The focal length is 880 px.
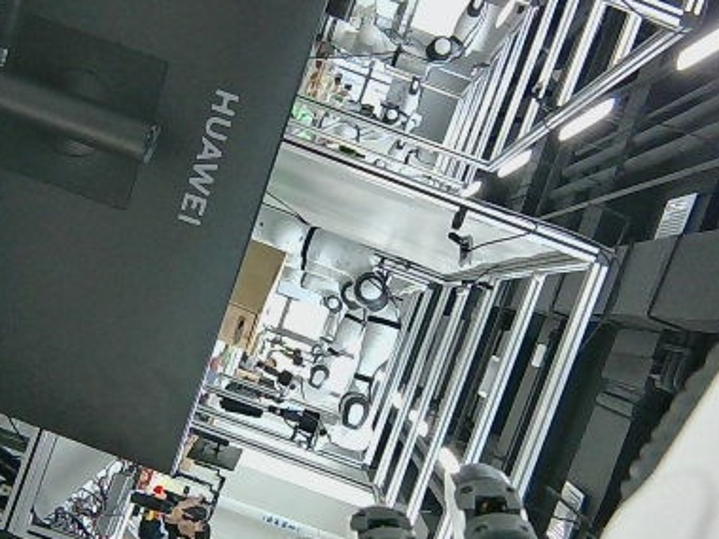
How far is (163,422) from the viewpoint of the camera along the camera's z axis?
0.725m

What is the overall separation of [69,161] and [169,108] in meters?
0.092

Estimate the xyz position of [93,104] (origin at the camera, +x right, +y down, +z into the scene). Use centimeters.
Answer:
(-18.8, -11.6, 62.0)

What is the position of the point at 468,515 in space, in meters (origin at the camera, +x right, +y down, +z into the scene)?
(0.034, 0.076, 0.268)

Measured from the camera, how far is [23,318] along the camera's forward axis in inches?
28.14

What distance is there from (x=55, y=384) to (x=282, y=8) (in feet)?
1.170

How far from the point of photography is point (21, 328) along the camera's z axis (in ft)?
2.349

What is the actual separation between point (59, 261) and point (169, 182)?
0.371 feet

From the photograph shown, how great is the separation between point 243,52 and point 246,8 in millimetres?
32

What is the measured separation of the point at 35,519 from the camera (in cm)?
210.4

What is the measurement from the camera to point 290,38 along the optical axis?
683 millimetres

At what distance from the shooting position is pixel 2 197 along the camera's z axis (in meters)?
0.701

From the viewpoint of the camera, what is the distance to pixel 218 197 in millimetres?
696

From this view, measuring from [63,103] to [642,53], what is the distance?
7.218 feet

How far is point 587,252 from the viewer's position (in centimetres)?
221.6

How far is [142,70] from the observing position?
684mm

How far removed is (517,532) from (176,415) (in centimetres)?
50.5

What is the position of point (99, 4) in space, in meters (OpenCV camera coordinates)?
(-0.200, -0.203, 0.680)
